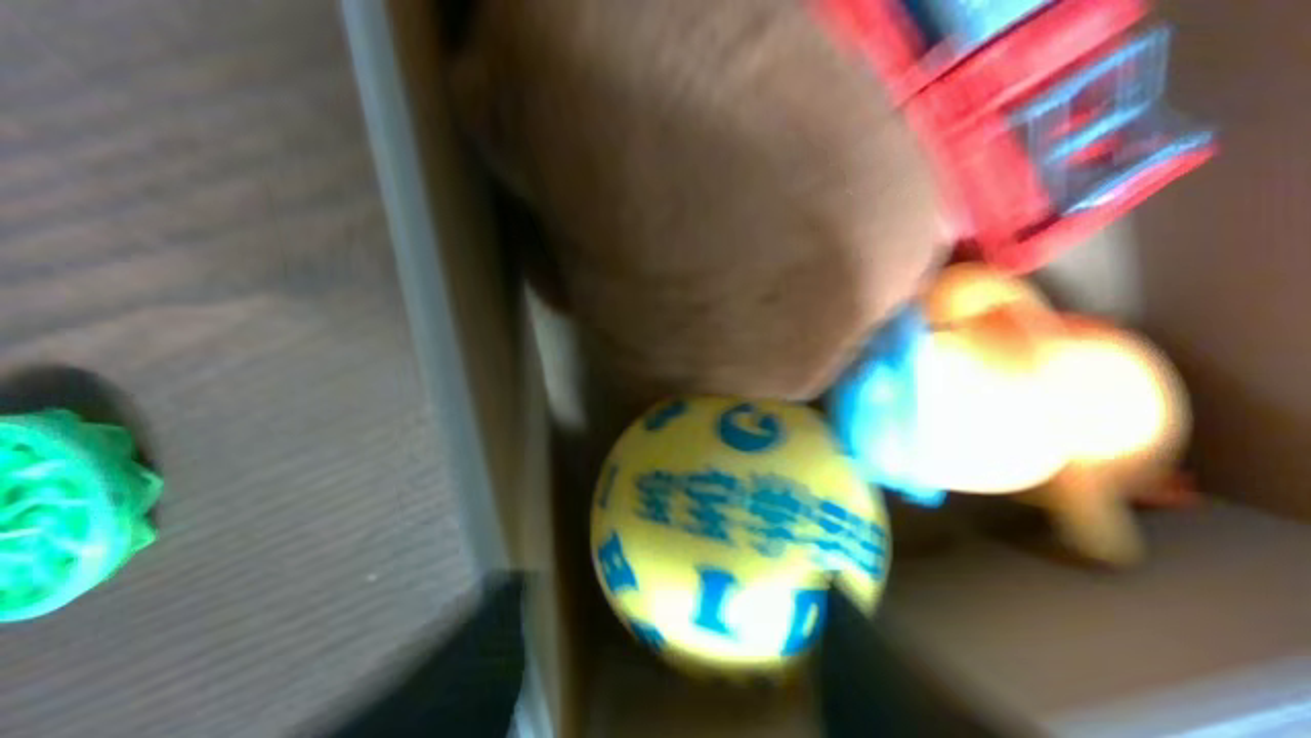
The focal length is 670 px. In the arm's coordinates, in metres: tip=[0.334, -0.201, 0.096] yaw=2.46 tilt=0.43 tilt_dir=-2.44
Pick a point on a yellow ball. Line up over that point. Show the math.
Yellow ball: pixel (740, 519)
Where the gripper would land: (642, 545)
Error right in the image ≈ 0.018 m
Error up in the image ≈ 0.005 m
Image right, in the arm's axes = (cos(yaw), sin(yaw)) = (cos(2.46), sin(2.46)) = (-0.777, 0.630)
Image up, in the arm's axes = (-sin(yaw), cos(yaw)) = (-0.630, -0.777)
Move = error right * image right + error up * image up = 0.018 * (-0.777, 0.630) + 0.005 * (-0.630, -0.777) = (-0.017, 0.007) m
New position = tip + move = (0.334, -0.201) + (-0.017, 0.007) = (0.317, -0.194) m
Distance to move = sqrt((-0.017)^2 + 0.007^2) = 0.018 m
Lined up already (within 0.02 m)? 0.018 < 0.02, so yes
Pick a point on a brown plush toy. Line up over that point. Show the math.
Brown plush toy: pixel (685, 126)
Where the gripper would land: (642, 545)
Error right in the image ≈ 0.005 m
Error up in the image ≈ 0.072 m
Image right, in the arm's axes = (cos(yaw), sin(yaw)) = (cos(2.46), sin(2.46)) = (-0.777, 0.630)
Image up, in the arm's axes = (-sin(yaw), cos(yaw)) = (-0.630, -0.777)
Move = error right * image right + error up * image up = 0.005 * (-0.777, 0.630) + 0.072 * (-0.630, -0.777) = (-0.049, -0.053) m
New position = tip + move = (0.334, -0.201) + (-0.049, -0.053) = (0.285, -0.254) m
Distance to move = sqrt((-0.049)^2 + (-0.053)^2) = 0.072 m
Lined up already (within 0.02 m)? 0.072 >= 0.02, so no
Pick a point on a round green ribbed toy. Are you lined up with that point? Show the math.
Round green ribbed toy: pixel (78, 493)
Where the gripper would land: (642, 545)
Error right in the image ≈ -0.138 m
Error up in the image ≈ -0.001 m
Image right, in the arm's axes = (cos(yaw), sin(yaw)) = (cos(2.46), sin(2.46)) = (-0.777, 0.630)
Image up, in the arm's axes = (-sin(yaw), cos(yaw)) = (-0.630, -0.777)
Move = error right * image right + error up * image up = -0.138 * (-0.777, 0.630) + (-0.001) * (-0.630, -0.777) = (0.108, -0.086) m
New position = tip + move = (0.334, -0.201) + (0.108, -0.086) = (0.442, -0.287) m
Distance to move = sqrt(0.108^2 + (-0.086)^2) = 0.138 m
Lined up (within 0.02 m)? 0.138 >= 0.02, so no
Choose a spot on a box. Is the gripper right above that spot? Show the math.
Box: pixel (1162, 648)
Where the gripper would land: (642, 545)
Error right in the image ≈ 0.099 m
Error up in the image ≈ -0.020 m
Image right, in the arm's axes = (cos(yaw), sin(yaw)) = (cos(2.46), sin(2.46)) = (-0.777, 0.630)
Image up, in the arm's axes = (-sin(yaw), cos(yaw)) = (-0.630, -0.777)
Move = error right * image right + error up * image up = 0.099 * (-0.777, 0.630) + (-0.020) * (-0.630, -0.777) = (-0.064, 0.078) m
New position = tip + move = (0.334, -0.201) + (-0.064, 0.078) = (0.270, -0.123) m
Distance to move = sqrt((-0.064)^2 + 0.078^2) = 0.101 m
Lined up (within 0.02 m)? 0.101 >= 0.02, so no
